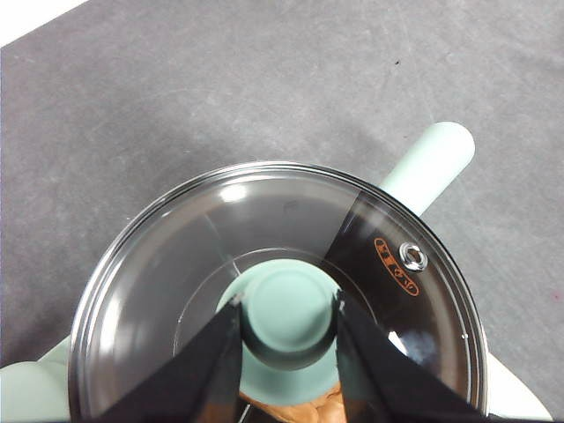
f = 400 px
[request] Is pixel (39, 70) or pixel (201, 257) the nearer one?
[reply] pixel (201, 257)
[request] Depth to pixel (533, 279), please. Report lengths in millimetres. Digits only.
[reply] 322
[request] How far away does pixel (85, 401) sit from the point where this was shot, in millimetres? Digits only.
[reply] 147
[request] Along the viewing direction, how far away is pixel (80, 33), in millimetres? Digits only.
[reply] 412
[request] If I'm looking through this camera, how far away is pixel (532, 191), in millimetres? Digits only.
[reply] 354
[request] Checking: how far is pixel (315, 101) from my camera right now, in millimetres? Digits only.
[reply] 387
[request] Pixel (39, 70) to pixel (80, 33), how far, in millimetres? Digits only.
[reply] 59
